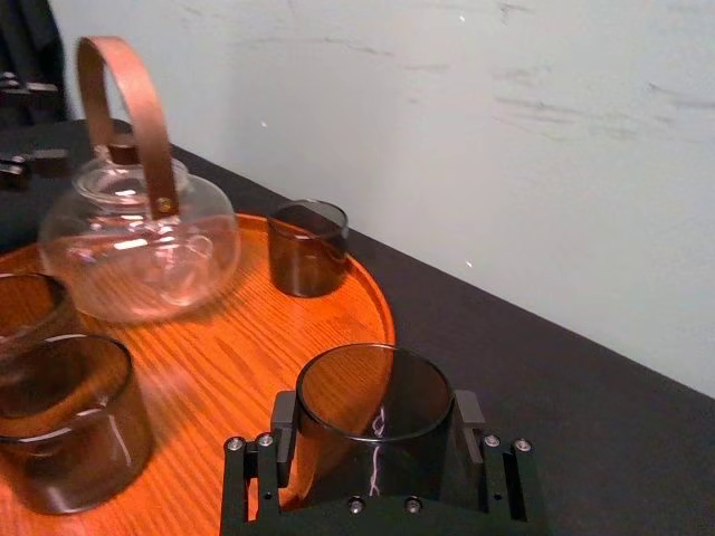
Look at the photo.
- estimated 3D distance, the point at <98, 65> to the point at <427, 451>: 33.2 cm
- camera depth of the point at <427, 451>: 16.3 cm
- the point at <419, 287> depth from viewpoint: 39.3 cm
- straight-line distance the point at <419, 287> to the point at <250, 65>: 32.0 cm
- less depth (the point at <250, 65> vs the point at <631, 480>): The point at <631, 480>
